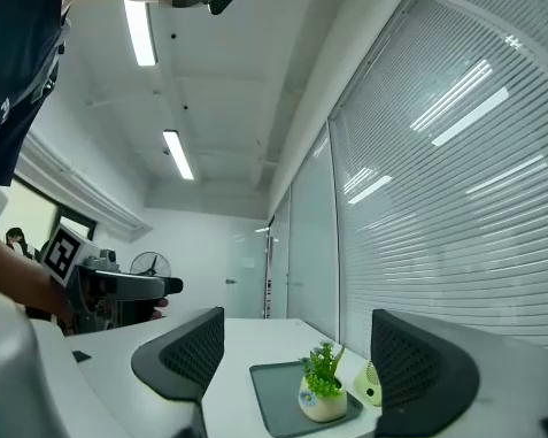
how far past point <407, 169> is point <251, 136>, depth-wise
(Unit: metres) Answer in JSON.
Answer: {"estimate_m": 2.21}
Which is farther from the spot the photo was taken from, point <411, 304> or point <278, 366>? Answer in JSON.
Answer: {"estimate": "point <278, 366>"}
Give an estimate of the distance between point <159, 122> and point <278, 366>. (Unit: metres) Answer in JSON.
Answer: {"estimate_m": 3.28}
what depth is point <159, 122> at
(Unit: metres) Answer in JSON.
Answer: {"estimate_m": 2.33}
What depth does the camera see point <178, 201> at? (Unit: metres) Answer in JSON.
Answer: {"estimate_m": 3.73}
